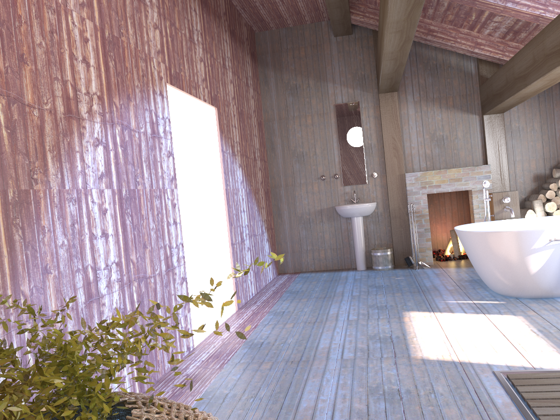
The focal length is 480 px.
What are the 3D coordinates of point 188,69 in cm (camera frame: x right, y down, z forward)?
(-83, -127, 439)

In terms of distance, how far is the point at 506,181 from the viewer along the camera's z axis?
6.62 metres

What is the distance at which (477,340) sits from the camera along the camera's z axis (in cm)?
340

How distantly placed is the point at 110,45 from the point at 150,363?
265 centimetres

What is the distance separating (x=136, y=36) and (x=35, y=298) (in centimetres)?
205

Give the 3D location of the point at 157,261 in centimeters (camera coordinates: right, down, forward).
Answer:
(-87, 36, 343)

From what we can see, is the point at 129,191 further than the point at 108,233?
Yes

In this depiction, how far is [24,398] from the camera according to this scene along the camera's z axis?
81cm

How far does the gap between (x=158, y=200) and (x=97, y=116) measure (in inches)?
33.9

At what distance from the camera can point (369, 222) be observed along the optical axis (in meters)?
7.07

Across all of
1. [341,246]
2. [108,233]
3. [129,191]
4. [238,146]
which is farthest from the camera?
[341,246]

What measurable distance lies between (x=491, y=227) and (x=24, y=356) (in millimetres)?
4640

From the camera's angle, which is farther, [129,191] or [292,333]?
[292,333]

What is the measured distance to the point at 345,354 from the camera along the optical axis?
3.40m

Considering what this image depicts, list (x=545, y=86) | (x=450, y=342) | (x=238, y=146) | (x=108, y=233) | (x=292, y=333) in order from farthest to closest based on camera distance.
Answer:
(x=238, y=146), (x=545, y=86), (x=292, y=333), (x=450, y=342), (x=108, y=233)

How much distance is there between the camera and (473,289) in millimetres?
5008

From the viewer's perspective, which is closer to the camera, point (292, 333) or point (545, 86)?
point (292, 333)

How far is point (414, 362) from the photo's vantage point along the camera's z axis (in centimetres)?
310

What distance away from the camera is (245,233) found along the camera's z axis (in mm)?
5720

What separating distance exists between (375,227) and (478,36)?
283cm

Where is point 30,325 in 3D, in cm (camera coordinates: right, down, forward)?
(-111, 51, 216)

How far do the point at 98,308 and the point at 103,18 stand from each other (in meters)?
1.77

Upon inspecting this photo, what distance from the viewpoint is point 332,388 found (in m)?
2.82
